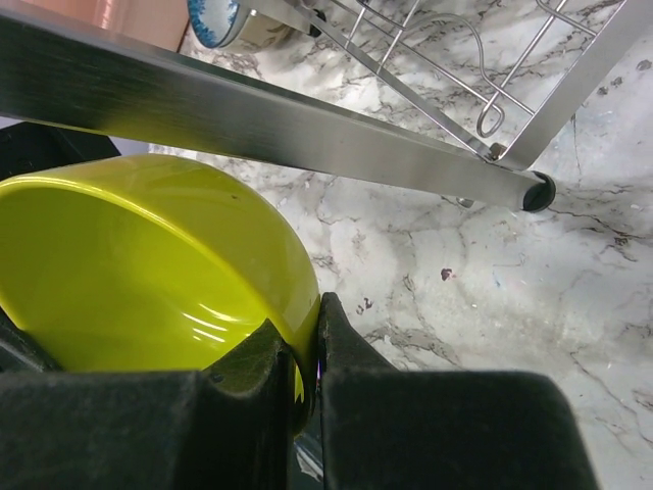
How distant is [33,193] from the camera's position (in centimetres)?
11.8

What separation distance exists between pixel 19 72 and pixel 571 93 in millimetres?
180

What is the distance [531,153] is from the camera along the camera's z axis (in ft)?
0.588

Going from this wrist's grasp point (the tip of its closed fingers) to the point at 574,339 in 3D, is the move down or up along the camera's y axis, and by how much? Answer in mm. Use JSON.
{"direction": "down", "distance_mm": 31}

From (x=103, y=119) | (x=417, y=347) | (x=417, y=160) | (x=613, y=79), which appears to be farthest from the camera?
(x=417, y=347)

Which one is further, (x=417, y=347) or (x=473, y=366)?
(x=417, y=347)

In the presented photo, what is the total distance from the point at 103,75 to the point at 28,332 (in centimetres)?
11.0

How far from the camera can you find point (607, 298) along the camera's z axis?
8.15 inches

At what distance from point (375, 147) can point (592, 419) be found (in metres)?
0.195

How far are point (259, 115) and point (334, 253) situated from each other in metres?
0.266

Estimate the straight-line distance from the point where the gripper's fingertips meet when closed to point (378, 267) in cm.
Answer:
18.2

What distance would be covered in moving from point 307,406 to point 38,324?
0.351 feet

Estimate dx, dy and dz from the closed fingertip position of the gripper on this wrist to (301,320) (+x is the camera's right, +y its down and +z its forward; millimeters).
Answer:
(-2, 0, -41)

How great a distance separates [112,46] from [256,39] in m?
0.334

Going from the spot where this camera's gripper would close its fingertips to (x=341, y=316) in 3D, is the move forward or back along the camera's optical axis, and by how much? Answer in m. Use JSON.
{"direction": "back", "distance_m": 0.034}

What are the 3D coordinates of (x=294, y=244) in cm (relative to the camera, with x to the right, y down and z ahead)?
(-1.1, -0.1, 12.6)

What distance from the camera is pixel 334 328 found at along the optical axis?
0.104 meters

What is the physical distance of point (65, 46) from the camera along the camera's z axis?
0.073 metres

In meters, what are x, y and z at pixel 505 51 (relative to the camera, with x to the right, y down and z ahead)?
(0.108, -0.121, 0.244)

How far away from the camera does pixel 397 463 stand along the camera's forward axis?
0.030 meters

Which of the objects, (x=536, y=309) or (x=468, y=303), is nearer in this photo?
(x=536, y=309)

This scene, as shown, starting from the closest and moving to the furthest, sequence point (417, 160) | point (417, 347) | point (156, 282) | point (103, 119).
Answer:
point (103, 119) < point (417, 160) < point (156, 282) < point (417, 347)

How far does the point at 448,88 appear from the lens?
27.4cm

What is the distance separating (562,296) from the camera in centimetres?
22.3

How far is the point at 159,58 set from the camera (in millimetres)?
83

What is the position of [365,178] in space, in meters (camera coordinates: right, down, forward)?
(0.013, -0.025, 0.141)

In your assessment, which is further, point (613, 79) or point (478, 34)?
point (478, 34)
